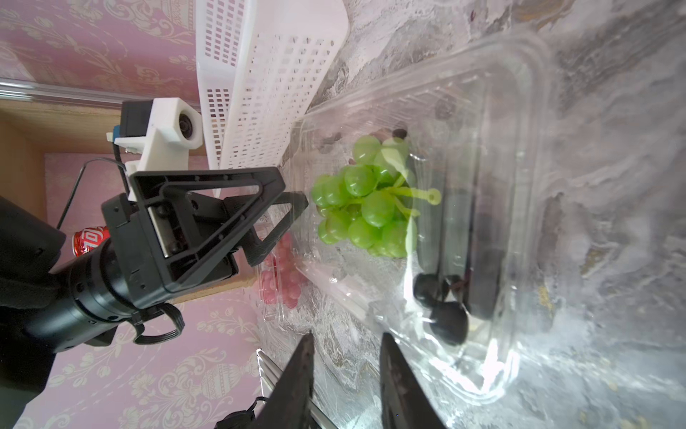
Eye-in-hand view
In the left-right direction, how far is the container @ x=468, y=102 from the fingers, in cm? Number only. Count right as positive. +7.6
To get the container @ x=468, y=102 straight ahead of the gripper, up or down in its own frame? up
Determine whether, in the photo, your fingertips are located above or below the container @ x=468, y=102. below
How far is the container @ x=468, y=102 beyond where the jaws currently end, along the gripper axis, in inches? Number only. 3.9
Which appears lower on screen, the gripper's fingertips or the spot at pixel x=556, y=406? the spot at pixel x=556, y=406
